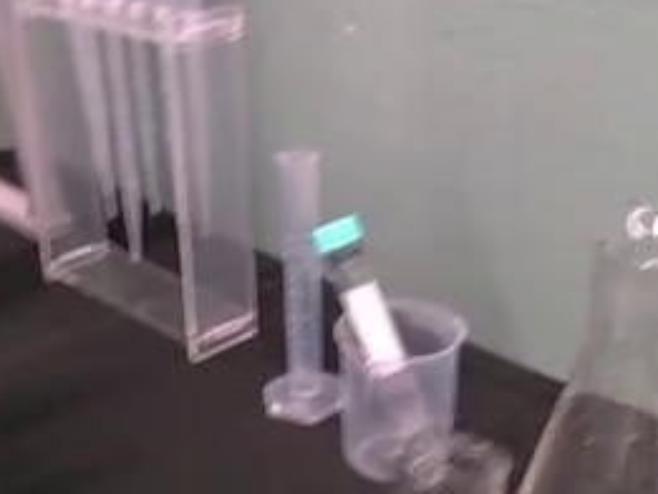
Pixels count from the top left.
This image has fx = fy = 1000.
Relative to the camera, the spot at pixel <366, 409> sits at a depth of 17.4 in.
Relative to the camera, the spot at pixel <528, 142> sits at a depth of 32.3 in.
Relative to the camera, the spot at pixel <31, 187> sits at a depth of 27.3 in.
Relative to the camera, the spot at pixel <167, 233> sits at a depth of 26.9 in.
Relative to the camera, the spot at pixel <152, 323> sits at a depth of 23.0 in.
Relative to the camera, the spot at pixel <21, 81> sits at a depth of 26.4 in.
